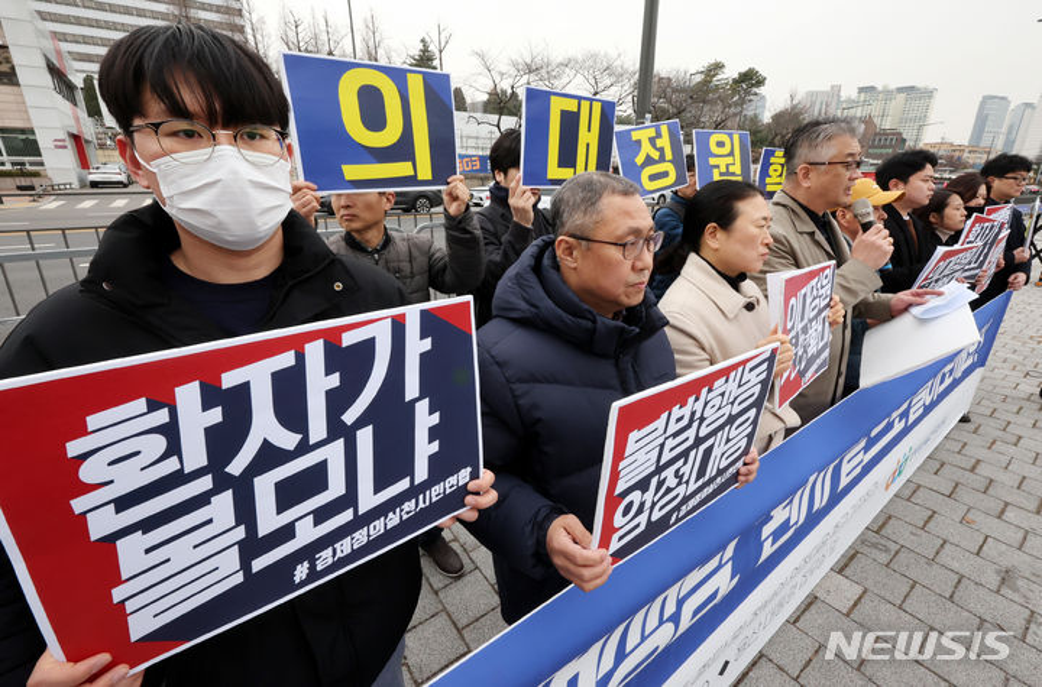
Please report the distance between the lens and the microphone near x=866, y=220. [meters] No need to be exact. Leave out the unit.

1.4

